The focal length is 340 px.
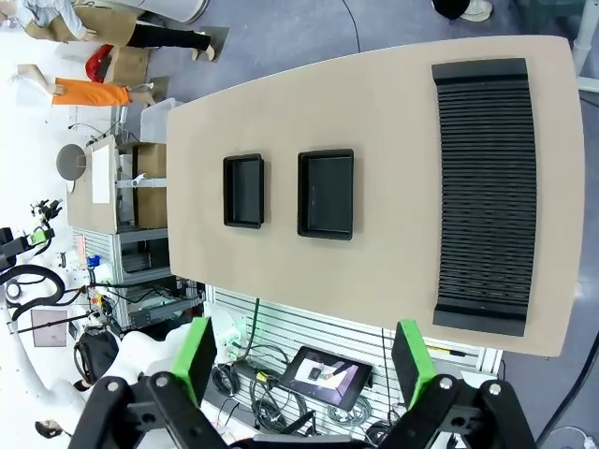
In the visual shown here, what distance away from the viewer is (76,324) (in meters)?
2.360

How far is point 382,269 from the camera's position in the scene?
0.685 meters

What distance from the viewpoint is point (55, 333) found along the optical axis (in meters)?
2.384

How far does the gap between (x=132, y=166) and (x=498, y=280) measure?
2.453 metres

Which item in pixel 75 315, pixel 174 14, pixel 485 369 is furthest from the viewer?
pixel 75 315

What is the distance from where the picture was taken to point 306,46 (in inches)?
67.15

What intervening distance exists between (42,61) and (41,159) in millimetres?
1064

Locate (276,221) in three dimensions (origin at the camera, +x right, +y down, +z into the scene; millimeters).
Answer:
(-57, -30, 841)

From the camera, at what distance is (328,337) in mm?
948

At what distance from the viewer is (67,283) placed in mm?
1629

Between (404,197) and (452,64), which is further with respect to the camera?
(404,197)

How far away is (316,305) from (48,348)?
299.7cm

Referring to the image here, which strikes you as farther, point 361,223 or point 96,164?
point 96,164

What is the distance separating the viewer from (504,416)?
73mm

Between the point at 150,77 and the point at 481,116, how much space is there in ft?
10.259

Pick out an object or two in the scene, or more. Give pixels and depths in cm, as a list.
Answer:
- trays [243,191]: 89.9 cm

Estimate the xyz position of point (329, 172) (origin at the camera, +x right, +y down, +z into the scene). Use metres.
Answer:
(0.068, -0.134, 0.735)

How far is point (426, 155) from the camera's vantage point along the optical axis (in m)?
0.603
